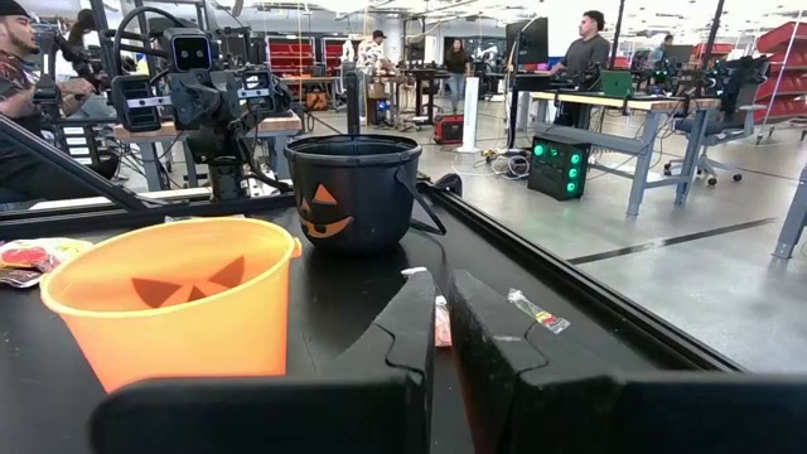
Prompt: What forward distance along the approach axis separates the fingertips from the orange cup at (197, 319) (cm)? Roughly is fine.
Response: 9 centimetres

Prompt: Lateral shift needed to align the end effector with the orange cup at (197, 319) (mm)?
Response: 119 millimetres left

